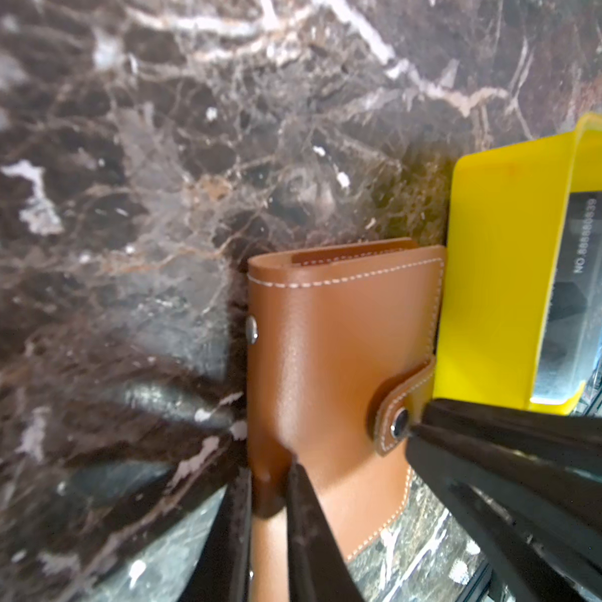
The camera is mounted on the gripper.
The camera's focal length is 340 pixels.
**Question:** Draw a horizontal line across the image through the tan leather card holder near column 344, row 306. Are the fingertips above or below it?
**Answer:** below

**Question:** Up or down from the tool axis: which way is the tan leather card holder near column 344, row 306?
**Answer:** up

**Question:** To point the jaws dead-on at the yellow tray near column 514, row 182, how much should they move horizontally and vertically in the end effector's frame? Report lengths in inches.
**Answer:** right 3.5 / up 2.6

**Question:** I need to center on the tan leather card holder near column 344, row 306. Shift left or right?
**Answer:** right

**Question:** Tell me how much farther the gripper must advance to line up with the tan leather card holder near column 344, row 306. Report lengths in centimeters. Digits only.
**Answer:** 1.6

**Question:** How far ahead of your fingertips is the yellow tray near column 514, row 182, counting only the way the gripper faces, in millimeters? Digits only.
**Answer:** 58

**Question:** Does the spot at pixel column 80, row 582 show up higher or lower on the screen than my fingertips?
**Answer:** lower

